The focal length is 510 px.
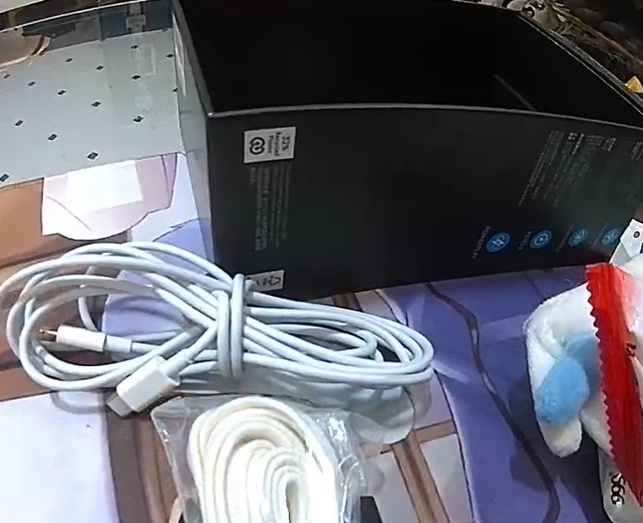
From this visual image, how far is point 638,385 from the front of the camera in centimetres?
9.8

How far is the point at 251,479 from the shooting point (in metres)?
0.103

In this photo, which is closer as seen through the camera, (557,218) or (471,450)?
(471,450)

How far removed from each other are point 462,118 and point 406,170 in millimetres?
23

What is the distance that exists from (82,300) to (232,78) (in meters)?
0.129

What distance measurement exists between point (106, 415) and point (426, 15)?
0.738ft

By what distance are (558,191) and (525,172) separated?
22 mm

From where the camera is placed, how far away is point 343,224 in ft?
0.512

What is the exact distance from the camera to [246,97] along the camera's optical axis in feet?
0.778

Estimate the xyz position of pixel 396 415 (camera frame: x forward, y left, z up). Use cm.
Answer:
(14.8, -2.3, -4.6)

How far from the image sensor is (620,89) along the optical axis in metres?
0.188

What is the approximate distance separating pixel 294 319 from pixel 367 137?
56 millimetres

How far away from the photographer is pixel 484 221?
17.3 cm

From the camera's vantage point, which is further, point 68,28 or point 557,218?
point 68,28

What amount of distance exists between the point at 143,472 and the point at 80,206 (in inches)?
4.87

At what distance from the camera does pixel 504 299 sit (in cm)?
18.9

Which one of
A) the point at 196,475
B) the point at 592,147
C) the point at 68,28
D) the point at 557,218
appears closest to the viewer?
the point at 196,475

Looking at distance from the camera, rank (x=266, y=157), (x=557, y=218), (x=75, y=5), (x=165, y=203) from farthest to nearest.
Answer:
(x=75, y=5) > (x=165, y=203) > (x=557, y=218) > (x=266, y=157)

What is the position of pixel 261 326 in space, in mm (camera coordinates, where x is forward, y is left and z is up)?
(137, 16, -17)

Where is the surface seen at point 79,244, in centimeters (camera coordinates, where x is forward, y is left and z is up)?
(18.5, 9.3, 1.0)

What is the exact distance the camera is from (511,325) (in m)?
0.180

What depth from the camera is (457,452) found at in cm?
14.2

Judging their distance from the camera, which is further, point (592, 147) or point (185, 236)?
point (185, 236)
